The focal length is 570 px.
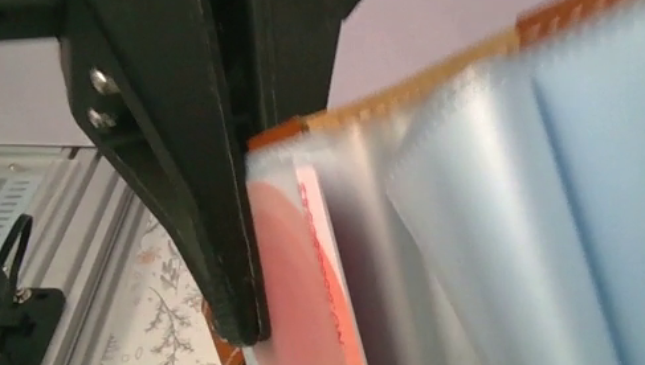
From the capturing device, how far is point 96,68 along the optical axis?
0.115 metres

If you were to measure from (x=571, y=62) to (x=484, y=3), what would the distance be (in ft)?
1.696

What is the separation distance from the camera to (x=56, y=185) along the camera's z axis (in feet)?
2.063

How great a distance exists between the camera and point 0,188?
626mm

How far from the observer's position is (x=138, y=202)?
61.6cm

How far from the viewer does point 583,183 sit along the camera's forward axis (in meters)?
0.067

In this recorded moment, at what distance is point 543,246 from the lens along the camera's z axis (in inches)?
2.64

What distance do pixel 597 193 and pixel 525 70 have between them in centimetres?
1.7

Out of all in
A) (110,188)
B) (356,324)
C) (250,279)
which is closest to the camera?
(356,324)

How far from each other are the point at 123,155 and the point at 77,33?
3.5 centimetres

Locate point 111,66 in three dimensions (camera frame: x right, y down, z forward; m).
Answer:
(-0.038, -0.021, 0.108)

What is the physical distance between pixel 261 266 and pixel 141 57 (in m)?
0.046

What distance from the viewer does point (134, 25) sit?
0.337 ft

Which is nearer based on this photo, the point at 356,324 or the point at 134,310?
the point at 356,324

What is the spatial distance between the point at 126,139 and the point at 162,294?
40.7cm

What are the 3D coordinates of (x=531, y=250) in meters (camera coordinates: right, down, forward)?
(0.026, 0.008, 0.067)

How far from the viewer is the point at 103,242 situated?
1.858 feet

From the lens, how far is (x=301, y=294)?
0.338ft

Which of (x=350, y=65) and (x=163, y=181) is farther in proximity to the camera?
(x=350, y=65)

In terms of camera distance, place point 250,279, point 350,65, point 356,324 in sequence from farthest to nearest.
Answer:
1. point 350,65
2. point 250,279
3. point 356,324

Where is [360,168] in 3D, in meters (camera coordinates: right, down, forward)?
(0.006, -0.002, 0.094)

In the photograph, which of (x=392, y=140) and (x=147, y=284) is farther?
(x=147, y=284)
